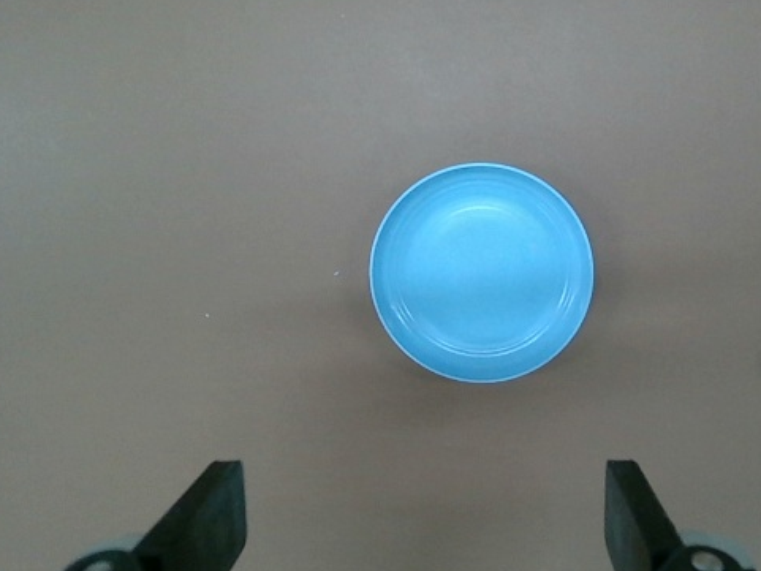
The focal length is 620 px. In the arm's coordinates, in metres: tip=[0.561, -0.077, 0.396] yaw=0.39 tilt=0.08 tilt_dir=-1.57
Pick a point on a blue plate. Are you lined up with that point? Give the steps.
Blue plate: at (483, 263)
Going straight down, the gripper lands at: (467, 241)
Offset right in the picture ≈ 0.014 m
Offset up in the picture ≈ -0.021 m
Picture right, in the arm's axes = (cos(yaw), sin(yaw)) = (cos(0.39), sin(0.39)) = (0.925, 0.380)
Picture up, in the arm's axes = (-sin(yaw), cos(yaw)) = (-0.380, 0.925)
Move = offset right × picture right + offset up × picture up = 0.014 × (0.925, 0.380) + (-0.021) × (-0.380, 0.925) = (0.021, -0.014) m
Goal = tip + move = (0.561, -0.077) + (0.021, -0.014) = (0.582, -0.091) m
Distance to move = √(0.021² + (-0.014)²) = 0.025 m
Lined up (within 0.02 m)? 0.025 ≥ 0.02, so no
